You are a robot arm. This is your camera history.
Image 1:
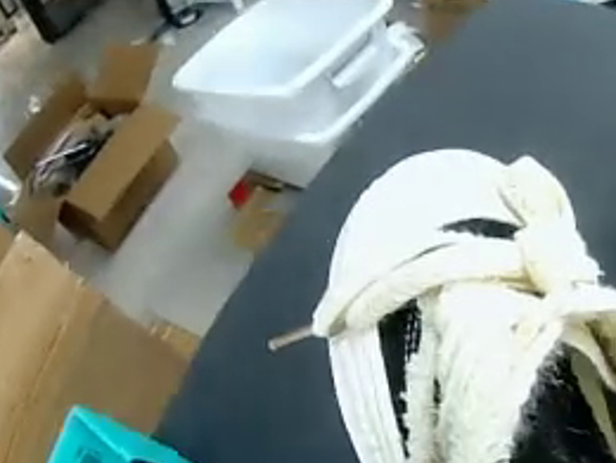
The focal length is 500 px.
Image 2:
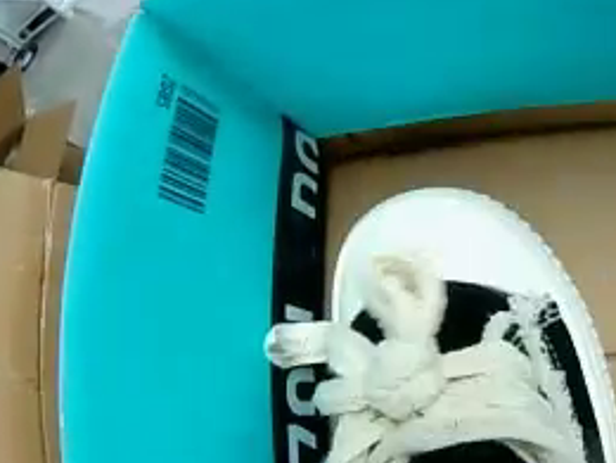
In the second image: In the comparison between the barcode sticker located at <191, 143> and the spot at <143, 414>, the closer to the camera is the spot at <143, 414>.
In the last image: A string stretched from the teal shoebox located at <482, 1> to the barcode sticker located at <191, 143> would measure 0.105 metres.
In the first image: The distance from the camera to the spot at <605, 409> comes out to 0.108 metres.
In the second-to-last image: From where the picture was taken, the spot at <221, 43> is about 1.093 metres away.
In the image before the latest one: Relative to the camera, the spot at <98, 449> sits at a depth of 0.359 metres.
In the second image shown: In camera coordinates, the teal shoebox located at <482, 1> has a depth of 0.149 metres.
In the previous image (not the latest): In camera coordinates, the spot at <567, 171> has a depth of 0.479 metres.
